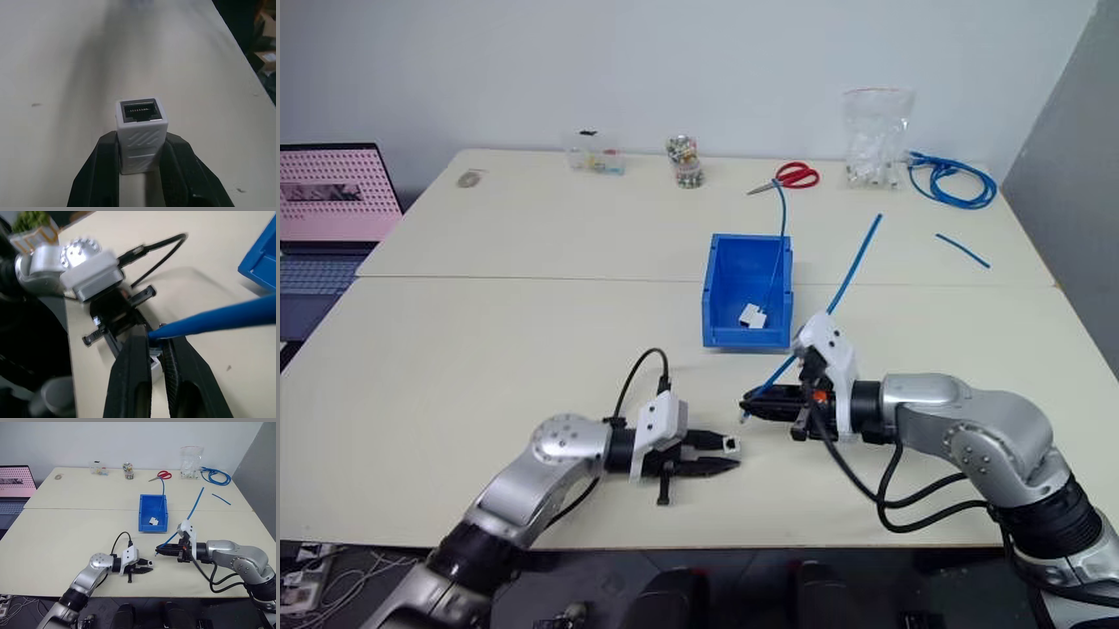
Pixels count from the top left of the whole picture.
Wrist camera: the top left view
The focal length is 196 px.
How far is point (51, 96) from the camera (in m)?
0.132
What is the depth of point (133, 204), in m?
0.087
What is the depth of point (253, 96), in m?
0.144
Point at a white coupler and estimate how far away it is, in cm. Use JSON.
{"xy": [141, 130], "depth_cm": 7.8}
